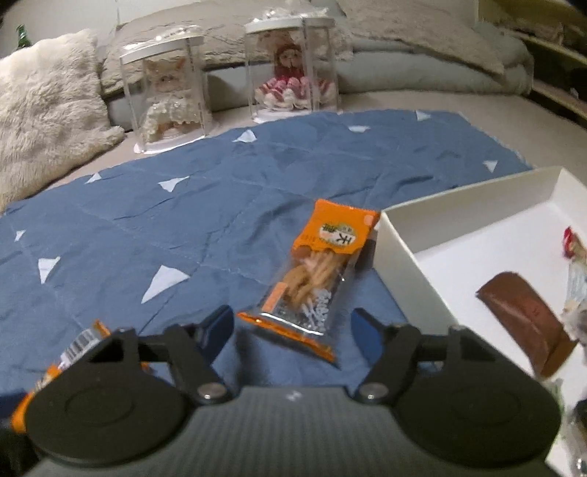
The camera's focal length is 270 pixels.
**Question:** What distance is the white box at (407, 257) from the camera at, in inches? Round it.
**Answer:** I'd say 6 in.

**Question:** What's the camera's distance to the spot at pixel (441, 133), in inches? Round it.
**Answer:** Close to 15 in.

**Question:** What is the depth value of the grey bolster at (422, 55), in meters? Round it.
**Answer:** About 0.67 m from the camera.

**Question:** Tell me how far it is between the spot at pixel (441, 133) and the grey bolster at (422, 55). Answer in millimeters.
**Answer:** Roughly 571 mm.

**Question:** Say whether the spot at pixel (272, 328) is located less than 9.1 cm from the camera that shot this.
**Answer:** nope

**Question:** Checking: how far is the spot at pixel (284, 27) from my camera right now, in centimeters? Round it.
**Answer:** Approximately 37 cm.

